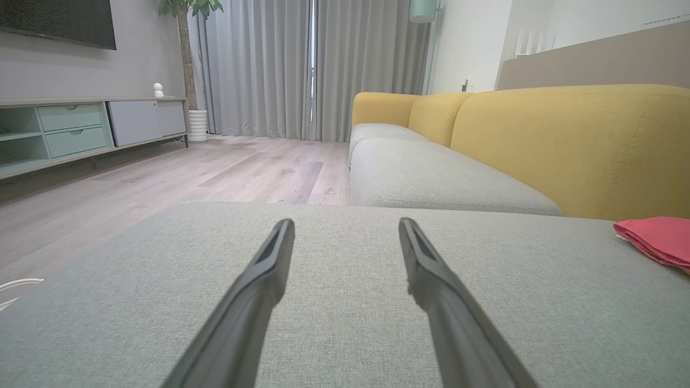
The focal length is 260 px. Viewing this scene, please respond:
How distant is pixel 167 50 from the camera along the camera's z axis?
272.2 cm

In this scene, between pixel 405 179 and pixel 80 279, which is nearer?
pixel 80 279

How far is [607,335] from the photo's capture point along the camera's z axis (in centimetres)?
23.2

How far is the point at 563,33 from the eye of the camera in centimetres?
146.9

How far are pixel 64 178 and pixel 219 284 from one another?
2196mm

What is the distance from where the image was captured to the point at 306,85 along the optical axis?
11.436ft

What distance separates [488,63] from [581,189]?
1514mm

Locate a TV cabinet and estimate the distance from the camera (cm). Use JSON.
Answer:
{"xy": [81, 129], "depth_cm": 156.1}

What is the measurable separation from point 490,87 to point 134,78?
2.997 metres

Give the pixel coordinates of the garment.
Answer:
[657, 240]

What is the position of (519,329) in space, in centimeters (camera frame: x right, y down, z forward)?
(16.1, 11.5, 23.6)

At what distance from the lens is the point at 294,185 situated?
1792mm

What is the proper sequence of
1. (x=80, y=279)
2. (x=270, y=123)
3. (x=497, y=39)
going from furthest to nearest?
(x=270, y=123) > (x=497, y=39) > (x=80, y=279)

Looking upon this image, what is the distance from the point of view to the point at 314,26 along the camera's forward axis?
3.232 m

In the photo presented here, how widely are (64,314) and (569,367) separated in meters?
0.448

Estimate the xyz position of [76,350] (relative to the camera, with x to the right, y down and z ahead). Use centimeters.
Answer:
(-21.7, 11.7, 19.8)

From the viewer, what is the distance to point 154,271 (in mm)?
290

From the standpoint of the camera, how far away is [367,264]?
1.030 feet

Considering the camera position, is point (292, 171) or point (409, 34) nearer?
point (292, 171)
